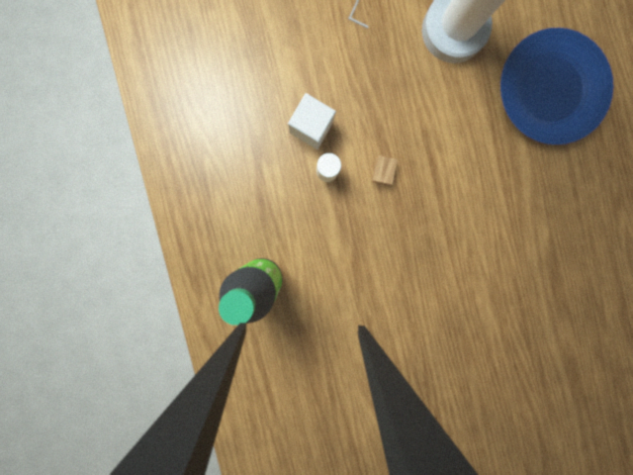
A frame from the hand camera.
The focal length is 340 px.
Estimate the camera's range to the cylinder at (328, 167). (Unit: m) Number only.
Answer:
0.422
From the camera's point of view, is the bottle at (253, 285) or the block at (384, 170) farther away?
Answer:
block
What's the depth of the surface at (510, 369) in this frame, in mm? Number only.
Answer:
484
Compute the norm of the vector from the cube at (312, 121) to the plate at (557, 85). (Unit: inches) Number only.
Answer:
13.9
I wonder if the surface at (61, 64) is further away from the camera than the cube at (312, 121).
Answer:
Yep.
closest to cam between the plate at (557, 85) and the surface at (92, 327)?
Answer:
plate at (557, 85)
